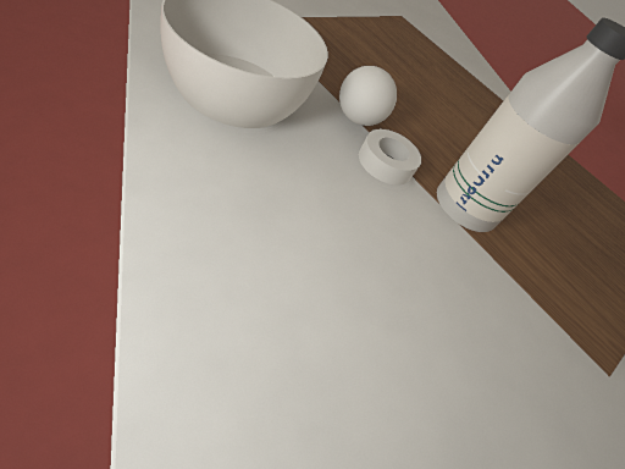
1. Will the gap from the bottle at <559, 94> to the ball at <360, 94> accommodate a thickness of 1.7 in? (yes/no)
Yes
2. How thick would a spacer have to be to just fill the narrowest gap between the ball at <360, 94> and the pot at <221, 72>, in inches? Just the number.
1.2
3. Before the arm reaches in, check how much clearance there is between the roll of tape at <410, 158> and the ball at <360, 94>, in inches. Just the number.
0.4
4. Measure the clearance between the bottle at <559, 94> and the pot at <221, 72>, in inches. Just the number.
5.7
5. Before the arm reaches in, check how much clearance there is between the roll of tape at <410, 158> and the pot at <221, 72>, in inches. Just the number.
2.6
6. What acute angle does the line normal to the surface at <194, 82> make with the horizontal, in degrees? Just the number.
11
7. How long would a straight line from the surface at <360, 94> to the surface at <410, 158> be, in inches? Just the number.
3.0
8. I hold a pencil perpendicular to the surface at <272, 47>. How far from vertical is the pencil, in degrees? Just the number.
72
